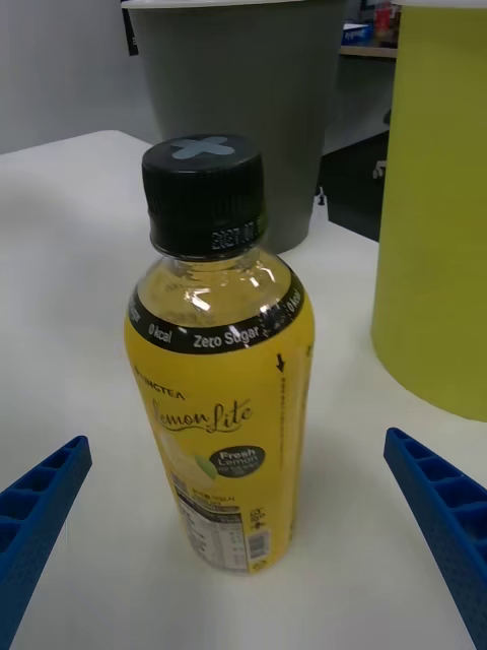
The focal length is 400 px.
Input: Would a photo of the black cap at pixel x=195, y=197 taken from the same distance as one of the plastic bottle at pixel x=218, y=348 show it smaller?
a) yes
b) no
Output: a)
Input: If a robot planned a grasp for the plastic bottle at pixel x=218, y=348 assuming it was the size of the black cap at pixel x=195, y=197, would it overestimate or underestimate the object's width?
a) overestimate
b) underestimate
Output: b)
